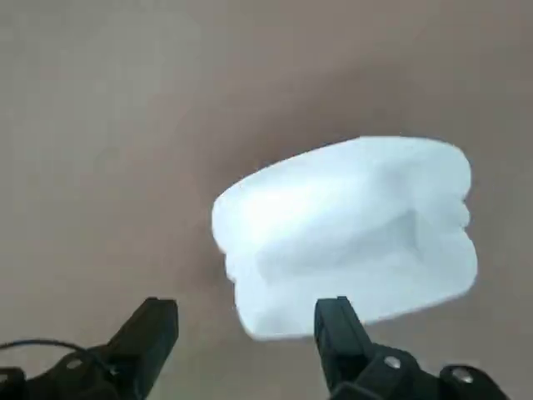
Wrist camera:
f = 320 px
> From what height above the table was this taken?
Approx. 20.7 centimetres
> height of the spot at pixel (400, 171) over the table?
Approx. 1.6 centimetres
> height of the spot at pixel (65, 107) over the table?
Approx. 0.0 centimetres
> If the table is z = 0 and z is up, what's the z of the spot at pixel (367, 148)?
Approx. 3.2 centimetres
